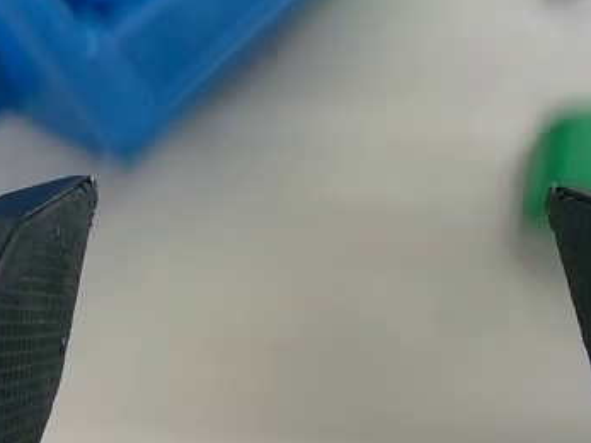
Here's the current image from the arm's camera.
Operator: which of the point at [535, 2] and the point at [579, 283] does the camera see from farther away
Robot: point at [535, 2]
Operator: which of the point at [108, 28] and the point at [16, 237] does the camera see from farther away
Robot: point at [108, 28]
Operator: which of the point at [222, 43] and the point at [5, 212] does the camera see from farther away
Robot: point at [222, 43]
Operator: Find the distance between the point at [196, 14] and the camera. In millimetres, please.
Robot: 165
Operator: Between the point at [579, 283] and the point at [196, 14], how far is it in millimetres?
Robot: 114
